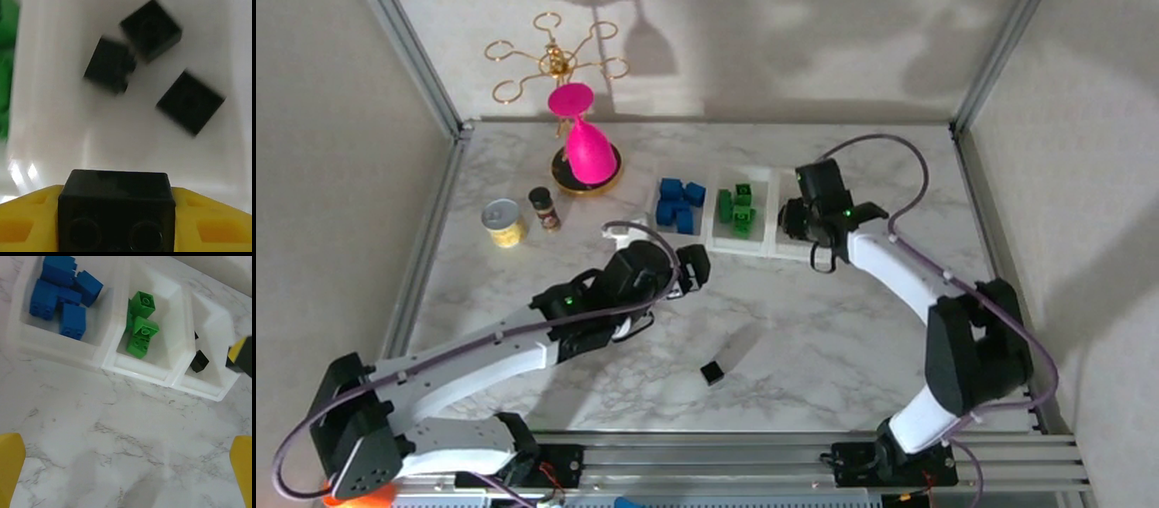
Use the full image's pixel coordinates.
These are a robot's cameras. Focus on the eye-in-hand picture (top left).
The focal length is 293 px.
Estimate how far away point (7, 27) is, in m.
0.203
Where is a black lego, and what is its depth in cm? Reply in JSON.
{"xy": [117, 197], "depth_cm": 7.5}
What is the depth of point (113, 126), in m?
0.214
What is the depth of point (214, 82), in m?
0.208
